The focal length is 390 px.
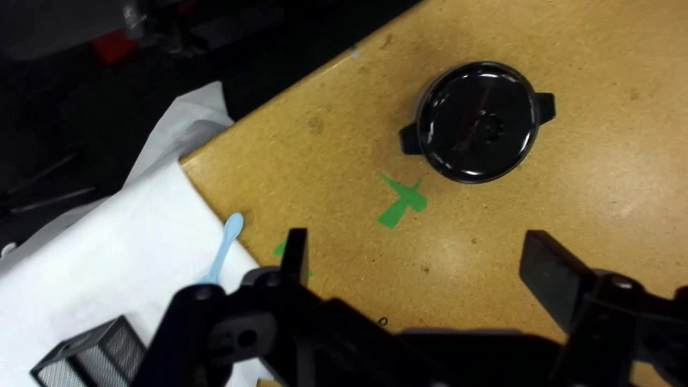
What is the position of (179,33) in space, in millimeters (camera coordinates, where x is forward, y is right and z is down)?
(435, -183, -178)

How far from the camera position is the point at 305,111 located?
46.3cm

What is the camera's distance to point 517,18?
43.8 centimetres

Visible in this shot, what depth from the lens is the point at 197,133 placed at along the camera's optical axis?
43.39 inches

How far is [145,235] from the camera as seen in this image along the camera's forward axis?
19.69 inches

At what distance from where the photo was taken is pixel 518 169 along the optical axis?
48.9cm

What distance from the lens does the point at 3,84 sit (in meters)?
1.168

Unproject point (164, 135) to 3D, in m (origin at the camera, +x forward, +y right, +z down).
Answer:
(1.176, -0.541, -0.179)

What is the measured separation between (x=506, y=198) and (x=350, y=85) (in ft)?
0.790

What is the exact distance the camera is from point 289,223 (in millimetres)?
501

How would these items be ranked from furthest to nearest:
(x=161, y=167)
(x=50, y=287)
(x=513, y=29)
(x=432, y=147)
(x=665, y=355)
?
1. (x=50, y=287)
2. (x=161, y=167)
3. (x=513, y=29)
4. (x=432, y=147)
5. (x=665, y=355)

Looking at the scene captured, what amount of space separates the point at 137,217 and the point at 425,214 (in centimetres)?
36.2

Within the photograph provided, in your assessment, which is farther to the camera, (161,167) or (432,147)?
(161,167)

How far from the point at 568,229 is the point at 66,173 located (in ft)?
4.532

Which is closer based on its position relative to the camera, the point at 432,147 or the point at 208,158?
the point at 432,147

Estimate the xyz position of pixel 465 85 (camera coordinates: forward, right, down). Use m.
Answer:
(0.387, 0.117, -0.108)

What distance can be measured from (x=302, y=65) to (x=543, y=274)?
113.2 cm

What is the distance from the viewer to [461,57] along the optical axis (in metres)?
0.449

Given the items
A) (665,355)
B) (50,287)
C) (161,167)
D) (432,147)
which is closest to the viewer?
(665,355)

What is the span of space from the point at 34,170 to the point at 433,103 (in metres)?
1.354

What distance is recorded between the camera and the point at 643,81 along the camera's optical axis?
46.1cm

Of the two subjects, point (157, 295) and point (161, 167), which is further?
point (157, 295)

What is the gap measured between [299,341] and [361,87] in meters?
0.396
